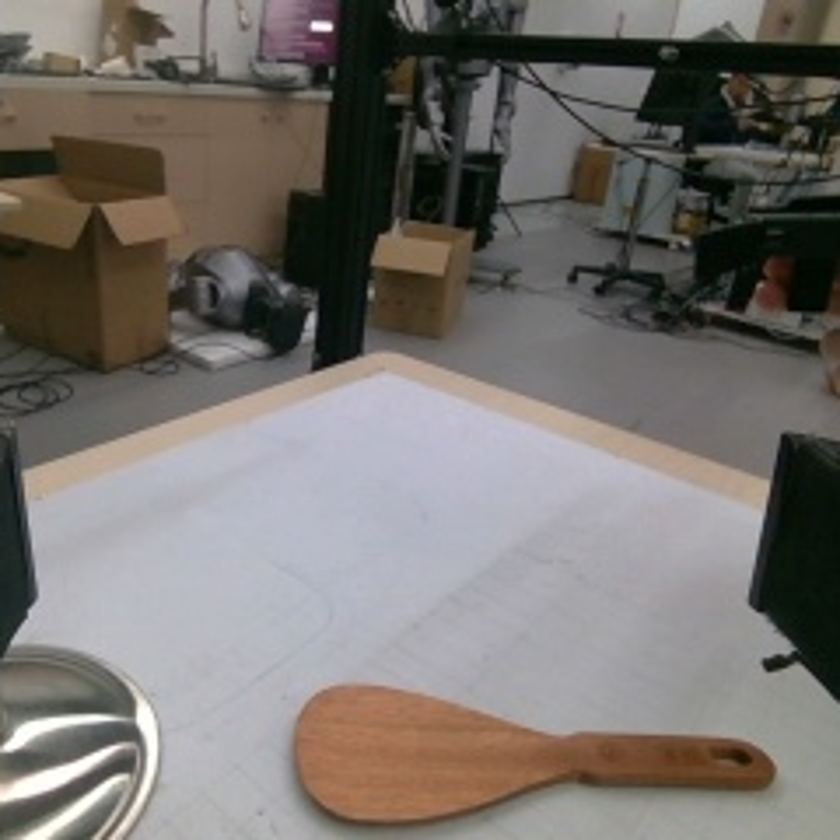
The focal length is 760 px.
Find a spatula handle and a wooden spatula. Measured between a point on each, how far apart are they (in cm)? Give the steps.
Spatula handle: at (617, 761), depth ≈ 34.8 cm
Wooden spatula: at (411, 761), depth ≈ 34.7 cm
Offset in the image plane ≈ 9.5 cm
Depth offset = 34.8 - 34.7 = 0.1 cm
Total distance = sqrt(offset in the image plane^2 + depth offset^2) = sqrt(9.5^2 + 0.1^2) = 9.5 cm
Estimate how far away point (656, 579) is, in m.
0.49
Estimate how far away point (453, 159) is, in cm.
367.5
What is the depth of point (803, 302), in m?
0.35
